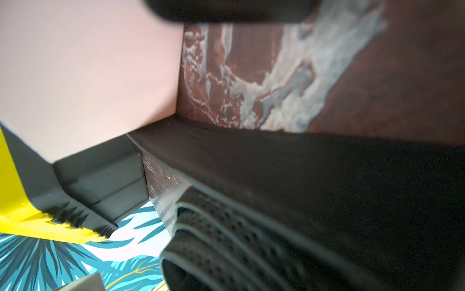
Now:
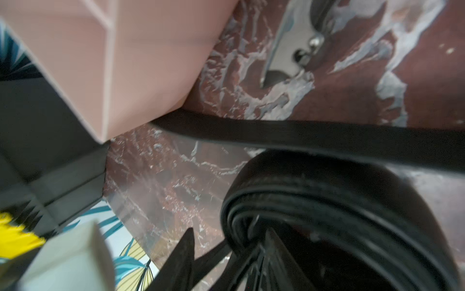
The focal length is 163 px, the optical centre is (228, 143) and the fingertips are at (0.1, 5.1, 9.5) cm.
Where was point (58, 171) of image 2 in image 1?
[92, 176]
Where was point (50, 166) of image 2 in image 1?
[85, 172]
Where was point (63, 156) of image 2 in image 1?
[97, 162]
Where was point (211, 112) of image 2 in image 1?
[202, 114]
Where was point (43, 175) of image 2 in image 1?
[80, 179]
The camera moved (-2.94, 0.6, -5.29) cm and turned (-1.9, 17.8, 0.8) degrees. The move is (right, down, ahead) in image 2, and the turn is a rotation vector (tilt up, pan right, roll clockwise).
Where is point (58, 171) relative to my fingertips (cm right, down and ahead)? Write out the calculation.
In image 1: (92, 176)
Lens distortion: small
With the camera's turn undone = (92, 176) rotated by (1.9, -17.8, -0.8) degrees = (-26, 186)
Disparity in x = -26 - 58 = -84 px
Pixels from centre = -26 - 228 = -254 px
Depth = (focal length * move right - pixels from centre * move ahead) / disparity = (163 * (-2.94) - (-254) * (-5.29)) / (-84) = (-479.22 - 1343.66) / (-84) = -1822.88 / (-84) = 21.7 cm
Right of the camera ~ -22.8 cm
Down from the camera ~ 3.6 cm
From the fingertips = (right, down, depth) - fingertips = (-22.8, 3.6, 21.7) - (0.1, 5.1, 9.5) = (-22.9, -1.5, 12.2) cm
Is that point where the fingertips would close? no
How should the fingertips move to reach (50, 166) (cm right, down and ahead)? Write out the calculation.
In image 1: (85, 172)
Lens distortion: small
With the camera's turn undone = (85, 172) rotated by (1.9, -17.8, -0.8) degrees = (-41, 182)
Disparity in x = -41 - 50 = -91 px
Pixels from centre = -41 - 228 = -269 px
Depth = (focal length * move right - pixels from centre * move ahead) / disparity = (163 * (-2.94) - (-269) * (-5.29)) / (-91) = (-479.22 - 1423.01) / (-91) = -1902.23 / (-91) = 20.9 cm
Right of the camera = (x - centre x) * depth / focal length = (50 - 228) * 20.9 / 163 = -22.8 cm
Down from the camera = (y - centre y) * depth / focal length = (166 - 143) * 20.9 / 163 = 2.9 cm
From the fingertips = (right, down, depth) - fingertips = (-22.8, 2.9, 20.9) - (0.1, 5.1, 9.5) = (-22.9, -2.2, 11.4) cm
Is that point where the fingertips would close? no
